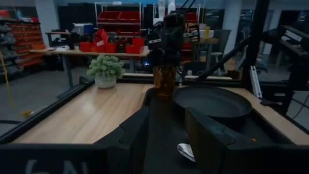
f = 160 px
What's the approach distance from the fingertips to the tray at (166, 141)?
The forward offset of the tray at (166, 141) from the gripper's fingertips along the gripper's axis is 21.5 centimetres.
